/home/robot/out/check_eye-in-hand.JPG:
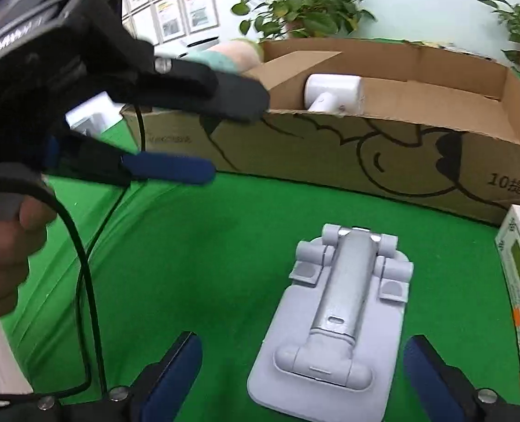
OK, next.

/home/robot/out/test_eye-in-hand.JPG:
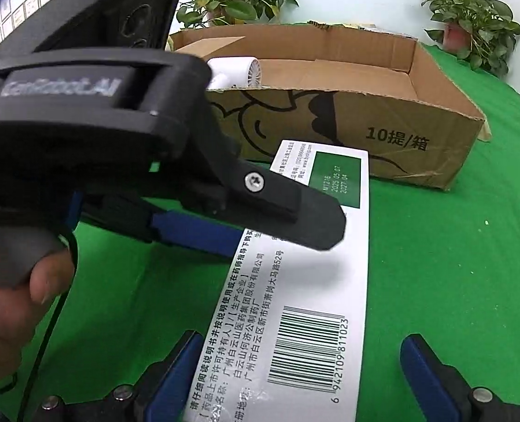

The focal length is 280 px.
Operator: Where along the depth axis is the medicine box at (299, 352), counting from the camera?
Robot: approx. 9.7 centimetres
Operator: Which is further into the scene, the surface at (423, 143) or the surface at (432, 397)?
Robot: the surface at (423, 143)
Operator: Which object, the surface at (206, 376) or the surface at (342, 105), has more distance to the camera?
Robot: the surface at (342, 105)
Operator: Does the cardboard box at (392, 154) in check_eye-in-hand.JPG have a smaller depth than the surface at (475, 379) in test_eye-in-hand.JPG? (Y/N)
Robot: N
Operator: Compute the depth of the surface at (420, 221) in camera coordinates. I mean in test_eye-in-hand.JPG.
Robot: approx. 18.5 centimetres
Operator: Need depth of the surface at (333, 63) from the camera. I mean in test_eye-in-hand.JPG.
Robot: approx. 44.8 centimetres
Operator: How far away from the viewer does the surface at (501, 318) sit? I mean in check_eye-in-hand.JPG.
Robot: approx. 11.4 centimetres
